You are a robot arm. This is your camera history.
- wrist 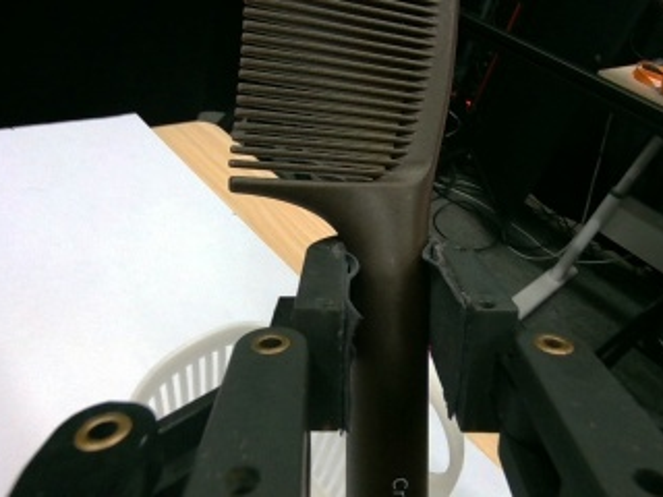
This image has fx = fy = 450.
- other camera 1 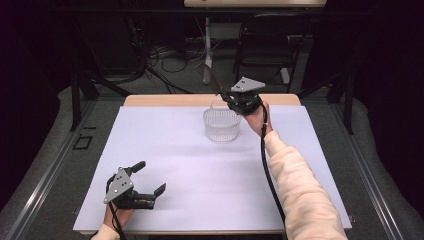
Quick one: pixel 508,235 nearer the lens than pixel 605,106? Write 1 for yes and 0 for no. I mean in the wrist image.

0

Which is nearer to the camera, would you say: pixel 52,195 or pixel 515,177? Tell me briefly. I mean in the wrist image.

Pixel 52,195, it seems.

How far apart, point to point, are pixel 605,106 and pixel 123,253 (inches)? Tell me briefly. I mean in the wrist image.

32.1 inches or so.

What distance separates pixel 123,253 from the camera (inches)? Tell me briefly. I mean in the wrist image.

I'd estimate 14.0 inches.

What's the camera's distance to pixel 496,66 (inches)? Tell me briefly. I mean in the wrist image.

It's about 65.2 inches away.

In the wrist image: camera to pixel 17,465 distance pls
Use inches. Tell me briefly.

Close to 9.2 inches.

